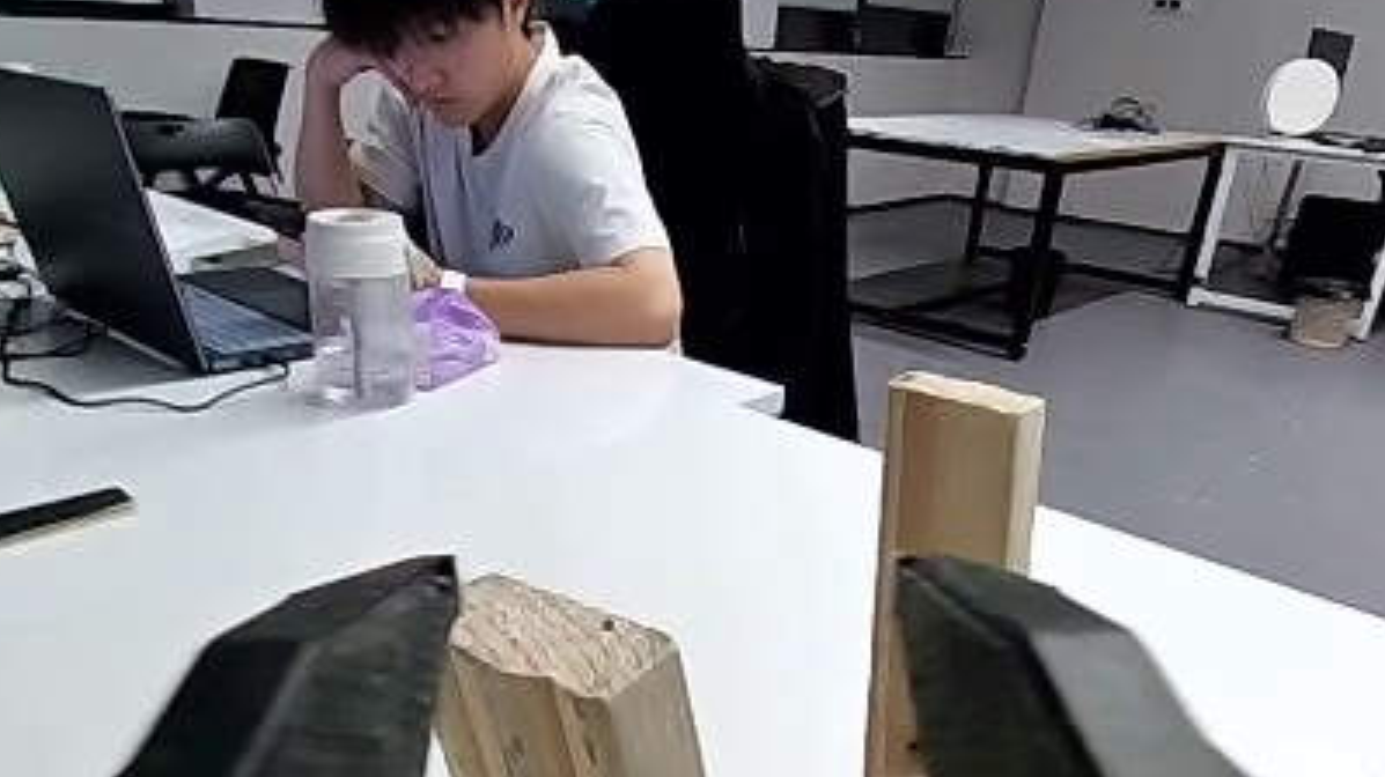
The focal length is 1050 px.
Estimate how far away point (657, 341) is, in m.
1.067
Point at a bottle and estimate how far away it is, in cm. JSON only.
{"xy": [352, 248], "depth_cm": 81.1}
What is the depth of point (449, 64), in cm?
103.2
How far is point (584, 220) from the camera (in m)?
1.037
